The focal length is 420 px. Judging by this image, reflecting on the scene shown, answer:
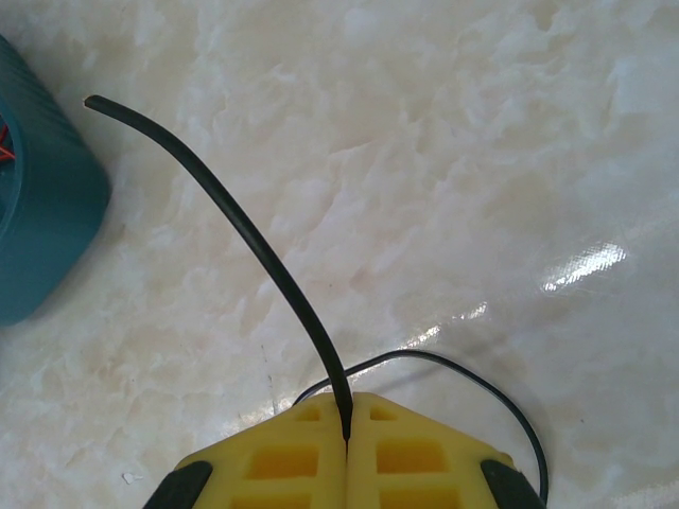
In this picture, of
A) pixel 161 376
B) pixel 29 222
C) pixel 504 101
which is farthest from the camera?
pixel 161 376

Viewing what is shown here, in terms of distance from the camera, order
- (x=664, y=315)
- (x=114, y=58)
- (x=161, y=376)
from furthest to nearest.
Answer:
(x=114, y=58) → (x=161, y=376) → (x=664, y=315)

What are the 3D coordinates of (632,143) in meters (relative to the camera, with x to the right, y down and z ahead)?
(0.122, -0.048, 0.172)

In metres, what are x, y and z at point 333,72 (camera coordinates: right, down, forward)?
(-0.003, -0.101, 0.224)

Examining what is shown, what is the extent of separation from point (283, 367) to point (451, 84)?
6.56 inches

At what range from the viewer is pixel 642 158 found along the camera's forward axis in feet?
0.559

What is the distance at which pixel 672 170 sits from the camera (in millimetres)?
167

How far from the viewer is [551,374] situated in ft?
0.580

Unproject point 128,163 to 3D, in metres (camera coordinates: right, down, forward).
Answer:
(-0.139, -0.063, 0.274)

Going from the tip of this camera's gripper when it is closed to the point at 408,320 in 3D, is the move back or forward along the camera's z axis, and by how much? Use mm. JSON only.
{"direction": "forward", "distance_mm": 107}

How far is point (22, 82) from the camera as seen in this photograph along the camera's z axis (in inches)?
10.68

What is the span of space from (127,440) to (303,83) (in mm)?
240

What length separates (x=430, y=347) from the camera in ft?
0.643

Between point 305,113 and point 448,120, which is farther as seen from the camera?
point 305,113

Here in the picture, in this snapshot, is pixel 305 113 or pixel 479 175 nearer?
pixel 479 175

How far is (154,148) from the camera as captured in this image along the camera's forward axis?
0.875ft

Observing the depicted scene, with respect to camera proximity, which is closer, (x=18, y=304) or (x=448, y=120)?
(x=448, y=120)

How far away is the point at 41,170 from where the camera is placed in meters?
0.222

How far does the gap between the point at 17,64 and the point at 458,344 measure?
350 millimetres

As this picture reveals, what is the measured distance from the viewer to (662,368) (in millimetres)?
163

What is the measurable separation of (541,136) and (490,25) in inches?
2.36

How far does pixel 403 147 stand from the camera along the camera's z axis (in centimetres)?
20.7

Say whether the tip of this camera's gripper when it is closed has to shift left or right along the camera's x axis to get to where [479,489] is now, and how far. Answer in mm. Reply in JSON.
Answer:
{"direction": "right", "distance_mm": 18}

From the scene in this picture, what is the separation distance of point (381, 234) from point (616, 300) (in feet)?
0.345

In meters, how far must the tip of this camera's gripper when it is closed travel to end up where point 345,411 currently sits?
0.014

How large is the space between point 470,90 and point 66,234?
0.241m

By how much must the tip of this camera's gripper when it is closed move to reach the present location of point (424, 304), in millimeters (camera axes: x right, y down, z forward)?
(40, -14, 105)
